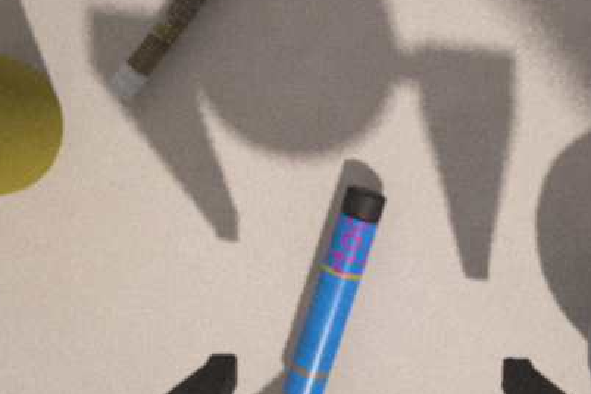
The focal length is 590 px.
Comparing point x=19, y=363 with the marker near x=331, y=303, the fingertips are nearer to the marker near x=331, y=303.
Along its own axes, the gripper should go toward point x=15, y=75 by 0.127 meters left and 0.088 meters up.
Seen from the hand camera, aiming at point x=277, y=46 calls for a shift up.
The lateral shift required before the jaws line up with point x=277, y=46 is 0.035 meters left.
Moving straight along its axis, the tool tip reaches the level of point x=15, y=75 after 0.048 meters.
